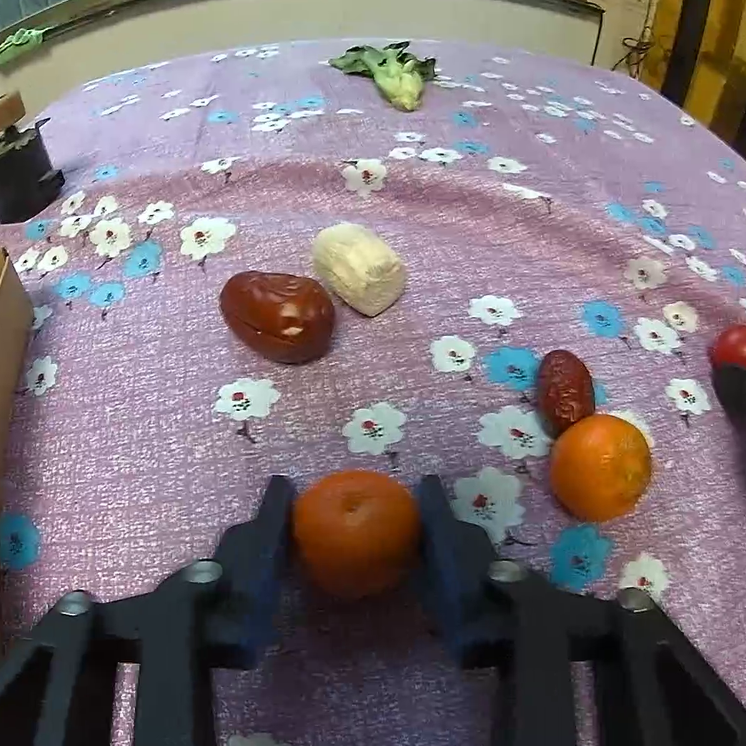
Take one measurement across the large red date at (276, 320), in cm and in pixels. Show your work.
Actual span ≈ 3.1 cm
Edge pixels: (273, 361), (280, 273)
Apparent span = √((280 − 273)² + (361 − 273)²) = 88 px
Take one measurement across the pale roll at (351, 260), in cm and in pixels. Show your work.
Actual span ≈ 4.0 cm
Edge pixels: (320, 231), (395, 301)
Apparent span = √((395 − 320)² + (301 − 231)²) = 103 px
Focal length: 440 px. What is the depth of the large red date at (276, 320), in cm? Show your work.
Depth = focal length × actual span ÷ apparent span = 440 × 3.1 ÷ 88 = 15.5 cm
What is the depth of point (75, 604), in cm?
6.3
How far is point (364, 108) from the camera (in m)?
0.309
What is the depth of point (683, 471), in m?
0.128
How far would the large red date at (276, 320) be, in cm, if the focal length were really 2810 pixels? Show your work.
Depth = focal length × actual span ÷ apparent span = 2810 × 3.1 ÷ 88 = 99.0 cm
